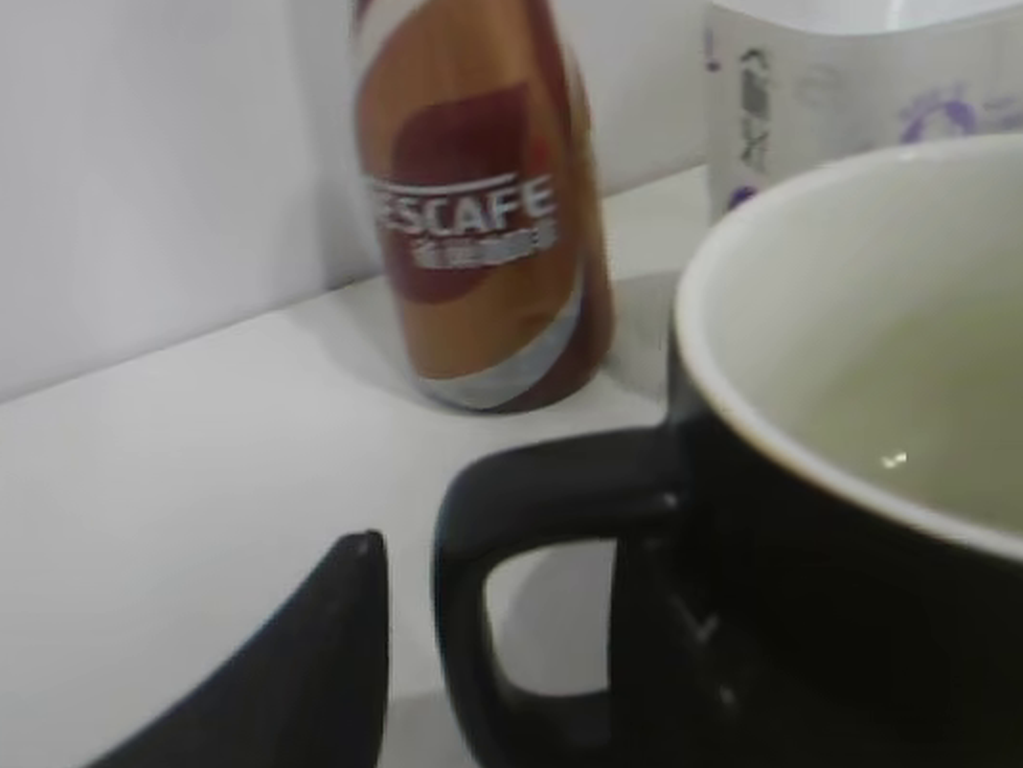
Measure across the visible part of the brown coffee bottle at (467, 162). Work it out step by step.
Actual span ≈ 5.1 cm
Edges: (366, 175), (589, 148)
Apparent span = sqrt((589 - 366)^2 + (175 - 148)^2) = 225 px
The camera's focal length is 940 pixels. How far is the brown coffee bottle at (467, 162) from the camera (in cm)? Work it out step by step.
Depth = focal length * actual span / apparent span = 940 * 5.1 / 225 = 21.3 cm
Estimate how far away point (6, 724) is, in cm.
18.1
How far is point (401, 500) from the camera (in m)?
0.22
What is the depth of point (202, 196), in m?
0.28
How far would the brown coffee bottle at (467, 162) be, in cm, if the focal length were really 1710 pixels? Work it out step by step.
Depth = focal length * actual span / apparent span = 1710 * 5.1 / 225 = 38.8 cm
